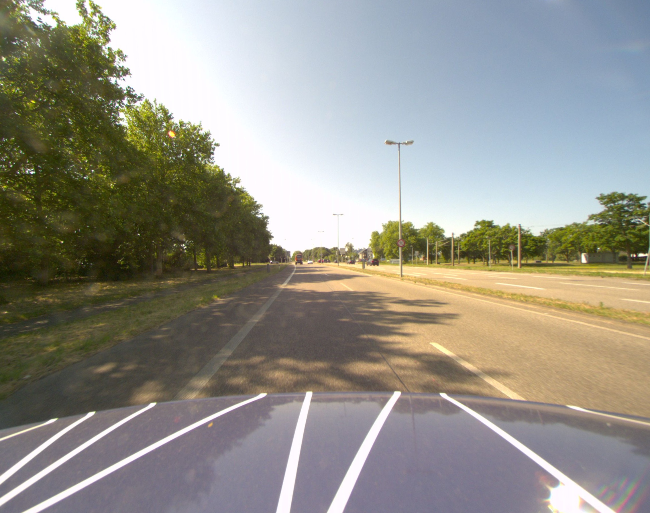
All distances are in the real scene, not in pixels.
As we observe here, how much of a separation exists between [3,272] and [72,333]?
107 feet

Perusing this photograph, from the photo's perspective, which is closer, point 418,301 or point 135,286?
point 418,301

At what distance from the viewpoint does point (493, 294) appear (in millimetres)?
11265

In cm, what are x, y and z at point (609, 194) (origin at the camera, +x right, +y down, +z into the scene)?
(4448, -965, 4414)

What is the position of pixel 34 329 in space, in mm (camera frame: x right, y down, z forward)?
(-9056, 2257, 7506)

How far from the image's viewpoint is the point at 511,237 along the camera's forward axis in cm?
5559

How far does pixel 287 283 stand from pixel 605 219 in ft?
173

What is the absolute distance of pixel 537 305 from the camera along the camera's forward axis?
863 cm

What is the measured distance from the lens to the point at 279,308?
8.93m

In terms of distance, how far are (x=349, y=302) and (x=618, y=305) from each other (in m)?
9.24

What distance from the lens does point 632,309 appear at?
8938mm

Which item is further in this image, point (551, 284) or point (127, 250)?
point (127, 250)

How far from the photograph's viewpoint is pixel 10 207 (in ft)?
39.7

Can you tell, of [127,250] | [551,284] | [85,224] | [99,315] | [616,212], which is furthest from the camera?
[616,212]

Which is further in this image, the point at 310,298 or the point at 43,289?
the point at 43,289

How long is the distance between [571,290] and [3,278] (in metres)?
45.9

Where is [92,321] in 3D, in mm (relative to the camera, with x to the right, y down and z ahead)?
(-7416, 2075, 7790)

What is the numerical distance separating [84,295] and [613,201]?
217ft

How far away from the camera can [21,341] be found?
19.2 feet

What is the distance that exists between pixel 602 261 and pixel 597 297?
305 ft

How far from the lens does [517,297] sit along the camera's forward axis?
11.4 meters

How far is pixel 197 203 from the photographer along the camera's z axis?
2400cm

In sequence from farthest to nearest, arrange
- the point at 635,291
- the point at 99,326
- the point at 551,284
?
the point at 551,284 → the point at 635,291 → the point at 99,326
